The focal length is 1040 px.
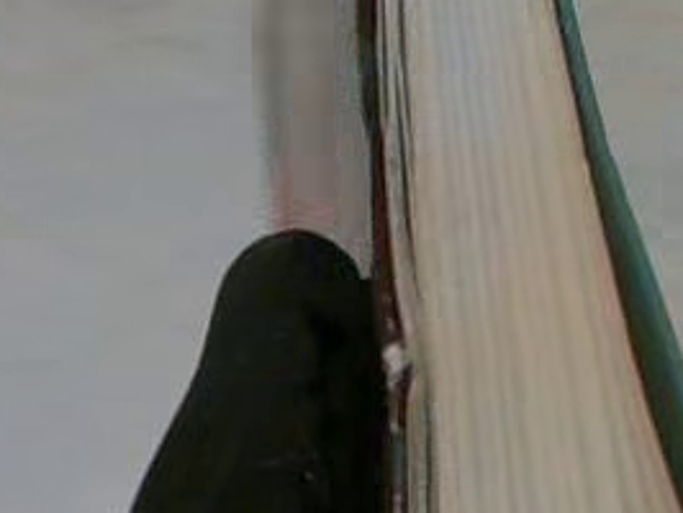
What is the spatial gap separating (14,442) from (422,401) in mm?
314

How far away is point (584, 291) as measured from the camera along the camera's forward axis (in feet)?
0.237

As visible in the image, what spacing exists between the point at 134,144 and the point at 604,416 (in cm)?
45.1

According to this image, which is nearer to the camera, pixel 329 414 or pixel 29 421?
pixel 329 414

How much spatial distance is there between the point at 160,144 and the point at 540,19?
1.394ft

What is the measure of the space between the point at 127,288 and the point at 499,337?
35.6 centimetres

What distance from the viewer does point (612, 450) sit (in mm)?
67

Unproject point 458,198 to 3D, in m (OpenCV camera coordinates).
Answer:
(0.009, -0.004, 0.076)

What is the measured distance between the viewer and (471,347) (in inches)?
2.75

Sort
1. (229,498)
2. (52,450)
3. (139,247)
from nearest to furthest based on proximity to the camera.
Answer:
1. (229,498)
2. (52,450)
3. (139,247)

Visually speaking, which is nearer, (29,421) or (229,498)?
(229,498)

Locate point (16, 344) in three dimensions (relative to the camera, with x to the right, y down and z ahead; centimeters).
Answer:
(-12.2, 3.3, 39.3)

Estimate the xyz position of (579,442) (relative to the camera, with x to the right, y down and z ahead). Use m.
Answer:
(0.015, 0.012, 0.067)

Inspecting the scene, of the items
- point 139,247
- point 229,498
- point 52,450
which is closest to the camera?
point 229,498

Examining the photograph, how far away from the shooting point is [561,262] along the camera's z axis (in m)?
0.073

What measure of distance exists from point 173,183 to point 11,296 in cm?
9.2

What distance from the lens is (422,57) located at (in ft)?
0.274

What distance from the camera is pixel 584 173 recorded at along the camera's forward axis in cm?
7.8

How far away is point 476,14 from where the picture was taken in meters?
0.085

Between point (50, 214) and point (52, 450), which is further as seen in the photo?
point (50, 214)

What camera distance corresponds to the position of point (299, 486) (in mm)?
65

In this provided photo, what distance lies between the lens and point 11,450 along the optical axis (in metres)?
0.353
